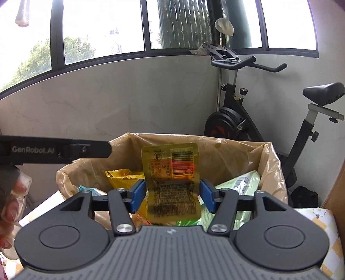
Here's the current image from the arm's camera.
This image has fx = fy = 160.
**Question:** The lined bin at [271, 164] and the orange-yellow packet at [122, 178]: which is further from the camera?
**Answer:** orange-yellow packet

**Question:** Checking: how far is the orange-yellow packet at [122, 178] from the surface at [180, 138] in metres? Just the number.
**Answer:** 0.128

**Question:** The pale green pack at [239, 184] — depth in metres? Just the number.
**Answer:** 0.198

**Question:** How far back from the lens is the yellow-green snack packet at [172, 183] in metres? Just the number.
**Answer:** 0.135

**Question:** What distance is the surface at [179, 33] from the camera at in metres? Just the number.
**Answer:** 1.307

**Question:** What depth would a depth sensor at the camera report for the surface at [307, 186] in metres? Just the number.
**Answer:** 0.811

